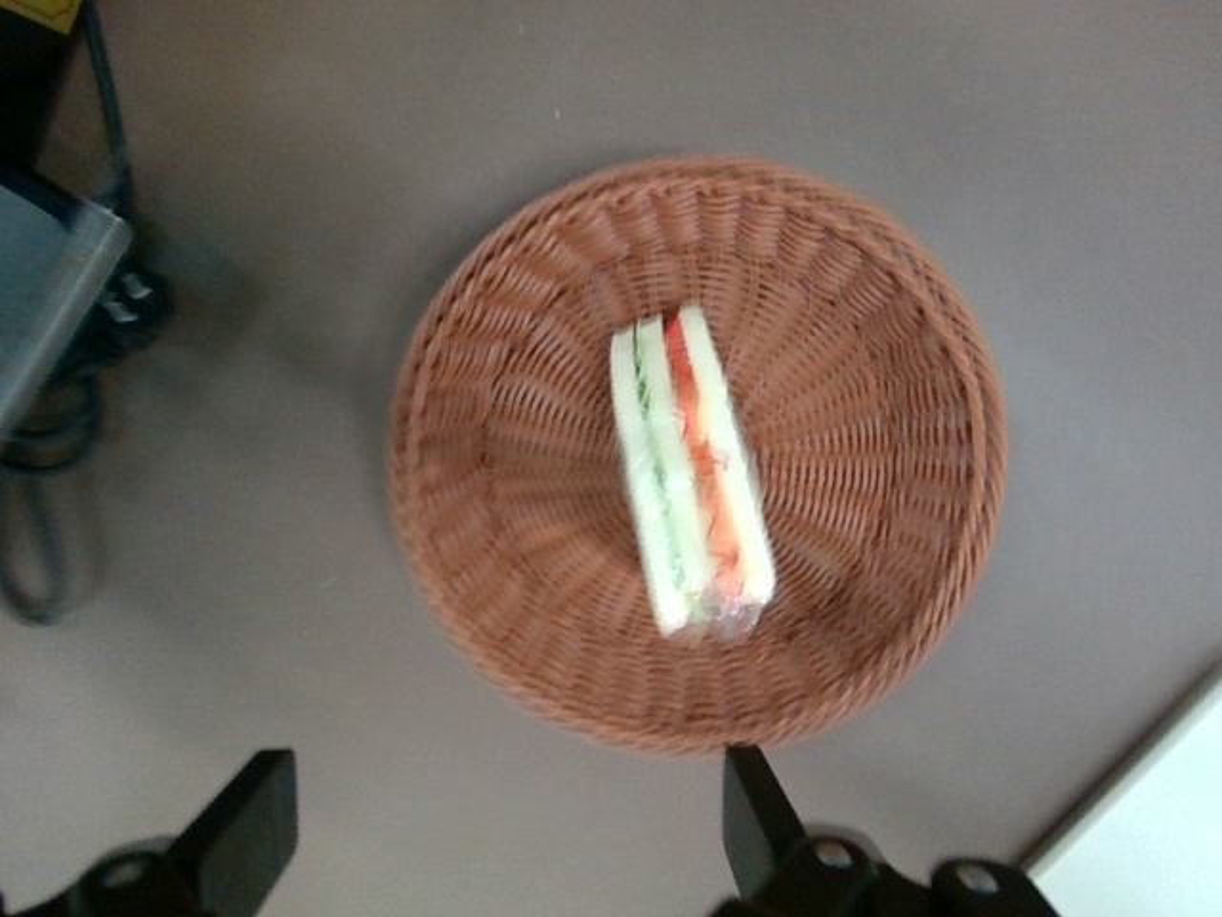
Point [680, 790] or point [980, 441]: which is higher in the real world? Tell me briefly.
Of point [680, 790] and point [980, 441], point [980, 441] is higher.
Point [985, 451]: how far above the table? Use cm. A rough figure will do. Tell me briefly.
Point [985, 451] is 5 centimeters above the table.
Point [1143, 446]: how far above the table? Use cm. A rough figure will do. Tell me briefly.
Point [1143, 446] is 0 centimeters above the table.
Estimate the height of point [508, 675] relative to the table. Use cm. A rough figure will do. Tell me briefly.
Measured up from the table, point [508, 675] is at 5 centimeters.
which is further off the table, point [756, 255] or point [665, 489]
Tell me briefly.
Of point [756, 255] and point [665, 489], point [665, 489] is higher.
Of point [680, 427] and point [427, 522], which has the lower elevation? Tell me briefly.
The one that's lower is point [427, 522].
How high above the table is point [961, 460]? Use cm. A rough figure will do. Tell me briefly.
Measured up from the table, point [961, 460] is at 4 centimeters.
